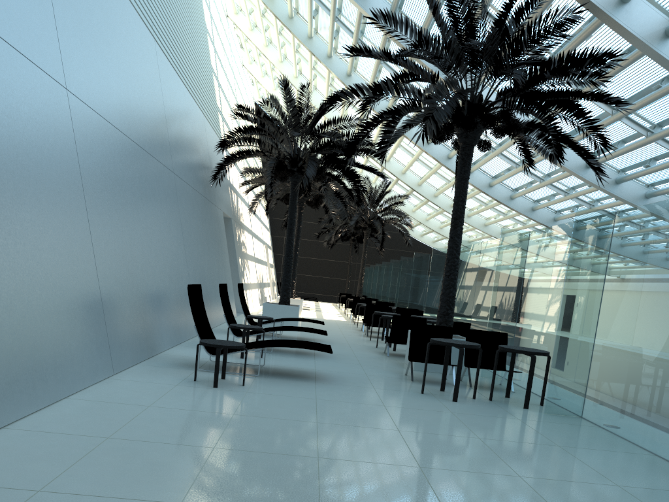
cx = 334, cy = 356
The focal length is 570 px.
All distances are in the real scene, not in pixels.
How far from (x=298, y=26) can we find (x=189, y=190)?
38.3 feet

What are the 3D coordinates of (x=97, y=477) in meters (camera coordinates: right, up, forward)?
(-1.51, -0.76, 3.61)

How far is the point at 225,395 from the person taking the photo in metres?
6.44

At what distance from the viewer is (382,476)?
4.23 m

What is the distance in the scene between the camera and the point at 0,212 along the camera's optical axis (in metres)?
4.72

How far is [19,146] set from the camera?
17.0 ft

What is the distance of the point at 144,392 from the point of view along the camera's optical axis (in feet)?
20.1

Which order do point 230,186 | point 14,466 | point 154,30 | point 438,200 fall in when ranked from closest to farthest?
point 14,466
point 154,30
point 230,186
point 438,200

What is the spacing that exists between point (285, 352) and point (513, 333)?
417 centimetres

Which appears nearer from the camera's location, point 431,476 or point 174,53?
point 431,476

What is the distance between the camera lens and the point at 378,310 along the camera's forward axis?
16.6 metres

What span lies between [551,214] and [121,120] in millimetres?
17899

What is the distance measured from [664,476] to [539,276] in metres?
4.86

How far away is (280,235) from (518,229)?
61.9 ft

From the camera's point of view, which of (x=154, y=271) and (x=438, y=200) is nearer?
(x=154, y=271)

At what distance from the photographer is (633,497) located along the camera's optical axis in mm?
4404

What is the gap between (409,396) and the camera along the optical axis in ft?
25.0

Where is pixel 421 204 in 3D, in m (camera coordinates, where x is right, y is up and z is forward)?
(4.72, 8.29, 31.07)

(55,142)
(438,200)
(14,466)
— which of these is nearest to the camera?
(14,466)

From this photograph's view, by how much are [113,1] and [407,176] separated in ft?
66.8

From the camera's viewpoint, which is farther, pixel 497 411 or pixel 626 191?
pixel 626 191

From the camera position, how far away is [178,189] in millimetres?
11656

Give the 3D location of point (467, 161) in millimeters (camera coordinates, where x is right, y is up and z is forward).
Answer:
(2388, 3517, 10230)
